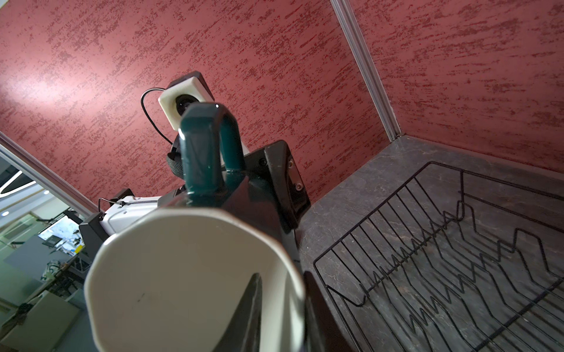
* **fingers to the dish rack located at 441,275 forward along the gripper's axis (cm):** 19
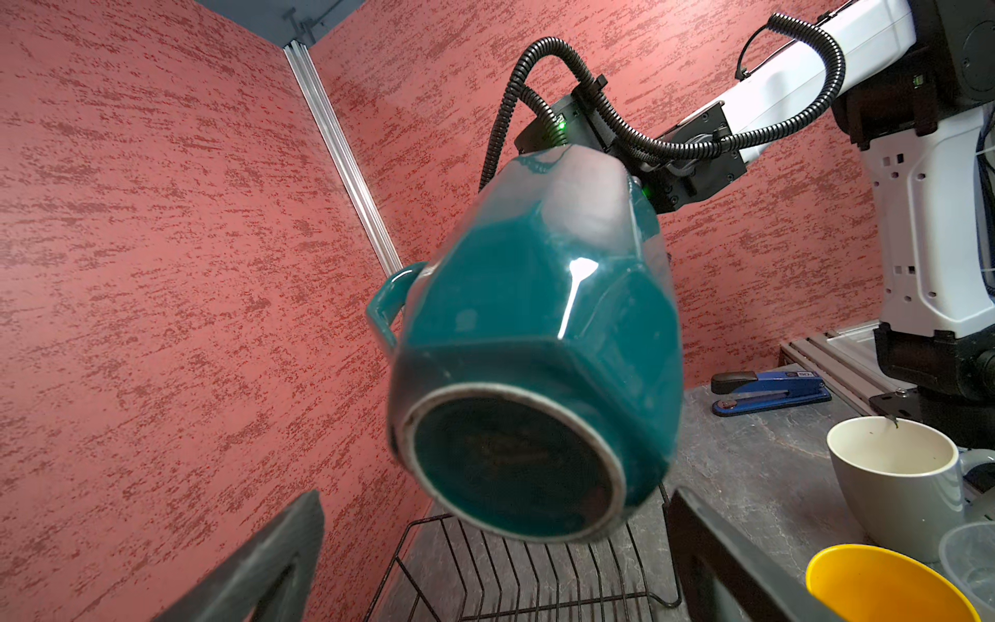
* **fingers to the yellow mug located at 872,584 forward along the gripper's axis (cm):** 9
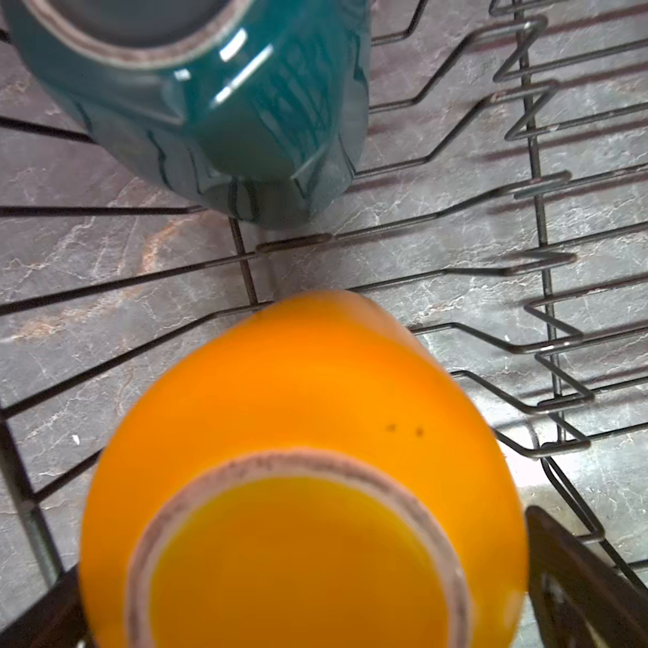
* **fingers to the teal mug located at 218,93 forward along the gripper's axis (cm):** 1
